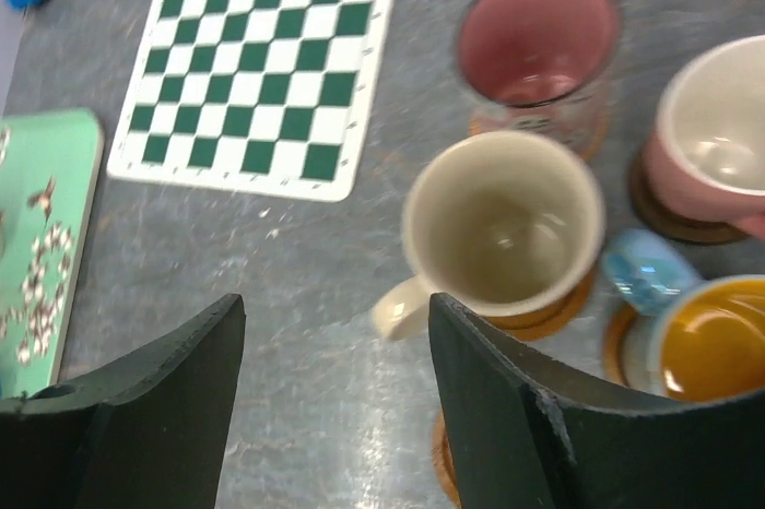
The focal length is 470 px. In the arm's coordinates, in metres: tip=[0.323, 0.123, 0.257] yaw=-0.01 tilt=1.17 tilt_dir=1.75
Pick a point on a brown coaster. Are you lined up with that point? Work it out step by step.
Brown coaster: at (437, 451)
Going straight down, the gripper lands at: (470, 338)
Offset right in the image: about -0.029 m
Offset up in the image: about -0.082 m
Image right, in the arm's axes = (cos(yaw), sin(yaw)) = (cos(-0.01), sin(-0.01)) = (1.000, -0.010)
Image up, in the arm's axes = (-sin(yaw), cos(yaw)) = (0.010, 1.000)
Move = offset right * image right + offset up * image up = -0.029 * (1.000, -0.010) + (-0.082) * (0.010, 1.000) = (-0.030, -0.082) m
Goal = tip + move = (0.323, 0.123) + (-0.030, -0.082) = (0.293, 0.041) m
Length of the move = sqrt((-0.030)^2 + (-0.082)^2) = 0.087 m
Lined up (within 0.02 m)? 0.087 >= 0.02, so no
